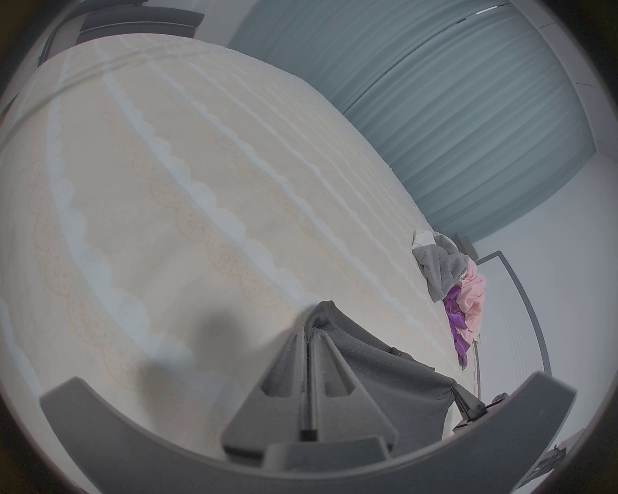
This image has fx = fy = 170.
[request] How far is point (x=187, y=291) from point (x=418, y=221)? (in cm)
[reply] They're about 81.3 centimetres apart.
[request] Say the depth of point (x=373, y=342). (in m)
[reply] Maybe 0.130 metres.
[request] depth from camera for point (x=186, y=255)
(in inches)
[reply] Close to 3.1 inches.
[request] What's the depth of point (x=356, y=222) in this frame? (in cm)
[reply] The depth is 21.9 centimetres.
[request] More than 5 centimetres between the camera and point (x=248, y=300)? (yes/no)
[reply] Yes.
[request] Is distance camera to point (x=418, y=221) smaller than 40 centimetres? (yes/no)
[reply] No.
